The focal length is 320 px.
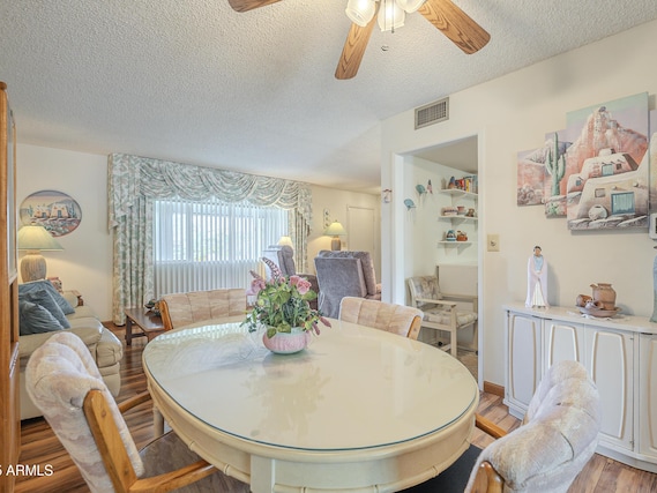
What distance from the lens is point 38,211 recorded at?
4.30 m

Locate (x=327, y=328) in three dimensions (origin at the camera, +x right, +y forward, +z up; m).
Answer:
(0.00, 1.68, -0.42)

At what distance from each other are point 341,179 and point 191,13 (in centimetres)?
465

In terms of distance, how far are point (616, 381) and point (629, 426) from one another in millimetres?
219

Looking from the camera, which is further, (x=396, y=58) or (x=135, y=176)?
(x=135, y=176)

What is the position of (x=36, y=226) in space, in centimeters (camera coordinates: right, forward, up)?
(-339, 391, 23)

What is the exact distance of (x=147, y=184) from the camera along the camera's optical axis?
4904 millimetres

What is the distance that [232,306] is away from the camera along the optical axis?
7.26 feet

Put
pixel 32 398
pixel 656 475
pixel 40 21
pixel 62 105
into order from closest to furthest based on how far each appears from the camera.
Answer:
pixel 32 398
pixel 656 475
pixel 40 21
pixel 62 105

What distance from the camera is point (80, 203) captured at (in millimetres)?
4583

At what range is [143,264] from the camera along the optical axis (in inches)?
191

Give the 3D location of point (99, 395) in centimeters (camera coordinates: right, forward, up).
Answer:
(-54, 79, -35)

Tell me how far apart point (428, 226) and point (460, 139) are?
1.25 meters

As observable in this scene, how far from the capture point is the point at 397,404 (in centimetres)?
86

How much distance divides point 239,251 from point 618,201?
5.27 meters

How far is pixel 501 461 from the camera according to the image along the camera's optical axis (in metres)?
0.51

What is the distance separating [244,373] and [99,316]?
4.64 metres

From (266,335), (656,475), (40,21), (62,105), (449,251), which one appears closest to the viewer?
(266,335)

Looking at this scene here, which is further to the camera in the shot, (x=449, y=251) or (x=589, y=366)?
(x=449, y=251)

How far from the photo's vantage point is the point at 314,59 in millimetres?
2228

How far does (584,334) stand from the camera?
69.6 inches

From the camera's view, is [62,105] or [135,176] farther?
[135,176]

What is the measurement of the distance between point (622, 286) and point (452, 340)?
54.9 inches
